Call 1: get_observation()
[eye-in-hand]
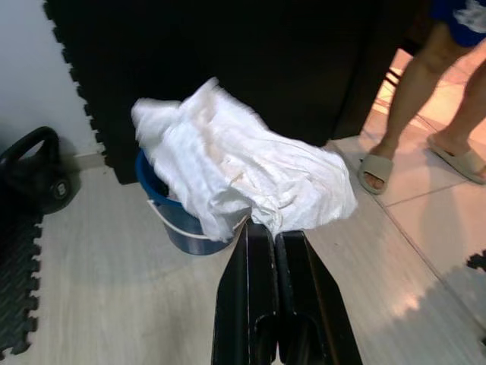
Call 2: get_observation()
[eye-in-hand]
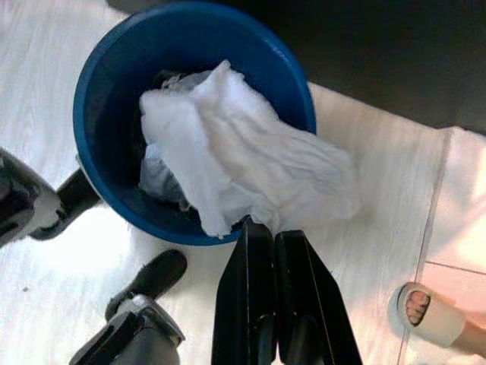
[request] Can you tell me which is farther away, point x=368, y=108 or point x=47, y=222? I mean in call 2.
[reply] In terms of distance to the camera, between point x=368, y=108 and point x=47, y=222 the larger belongs to point x=368, y=108.
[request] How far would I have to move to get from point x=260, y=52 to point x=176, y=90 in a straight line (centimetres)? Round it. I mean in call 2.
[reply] Measured in 3D, the distance from point x=260, y=52 to point x=176, y=90 is 13 cm.
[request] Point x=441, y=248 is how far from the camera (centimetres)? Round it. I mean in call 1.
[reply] Point x=441, y=248 has a depth from the camera of 95 cm.
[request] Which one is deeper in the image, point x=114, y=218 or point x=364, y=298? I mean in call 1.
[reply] Depth comparison of point x=364, y=298 and point x=114, y=218: the farther is point x=114, y=218.
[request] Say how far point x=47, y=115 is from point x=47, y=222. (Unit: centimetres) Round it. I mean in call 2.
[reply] As the crow flies, point x=47, y=115 to point x=47, y=222 is 22 cm.
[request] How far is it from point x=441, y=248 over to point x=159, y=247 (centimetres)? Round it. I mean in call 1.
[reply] distance from point x=441, y=248 to point x=159, y=247 is roughly 87 cm
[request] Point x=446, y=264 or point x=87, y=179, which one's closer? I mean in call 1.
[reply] Comparing point x=87, y=179 with point x=446, y=264, the nearer to the camera is point x=446, y=264.
